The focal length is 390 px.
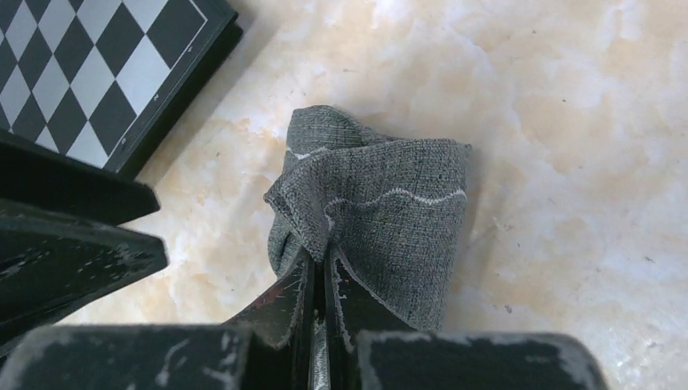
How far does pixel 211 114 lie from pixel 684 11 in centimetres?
21.7

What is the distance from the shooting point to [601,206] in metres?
0.141

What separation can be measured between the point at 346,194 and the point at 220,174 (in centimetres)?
11.0

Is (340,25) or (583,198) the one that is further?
(340,25)

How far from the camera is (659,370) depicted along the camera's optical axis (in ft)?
0.429

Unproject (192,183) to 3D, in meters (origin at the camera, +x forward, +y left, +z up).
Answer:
(0.230, 0.092, 0.007)

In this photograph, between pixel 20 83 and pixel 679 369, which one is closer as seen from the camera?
pixel 679 369

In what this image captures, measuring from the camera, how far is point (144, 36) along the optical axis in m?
0.227

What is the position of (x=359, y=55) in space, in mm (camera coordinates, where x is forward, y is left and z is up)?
(187, -7, 68)

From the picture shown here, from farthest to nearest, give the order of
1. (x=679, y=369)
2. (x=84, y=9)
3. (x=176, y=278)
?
(x=84, y=9), (x=176, y=278), (x=679, y=369)

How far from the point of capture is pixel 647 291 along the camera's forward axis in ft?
0.437

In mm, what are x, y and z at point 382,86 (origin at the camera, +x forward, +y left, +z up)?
(181, -18, 51)

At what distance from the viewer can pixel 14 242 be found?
0.351ft

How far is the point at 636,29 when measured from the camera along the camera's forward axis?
0.140m

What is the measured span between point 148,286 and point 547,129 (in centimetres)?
23.8

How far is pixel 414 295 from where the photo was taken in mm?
149

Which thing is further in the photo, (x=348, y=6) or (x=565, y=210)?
(x=348, y=6)

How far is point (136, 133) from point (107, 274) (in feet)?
0.404

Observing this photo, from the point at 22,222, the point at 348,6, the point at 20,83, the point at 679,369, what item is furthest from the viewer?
the point at 20,83

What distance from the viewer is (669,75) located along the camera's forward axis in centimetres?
13.5

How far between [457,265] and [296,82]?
0.399ft

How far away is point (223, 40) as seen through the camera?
209mm

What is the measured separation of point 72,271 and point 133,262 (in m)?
0.018
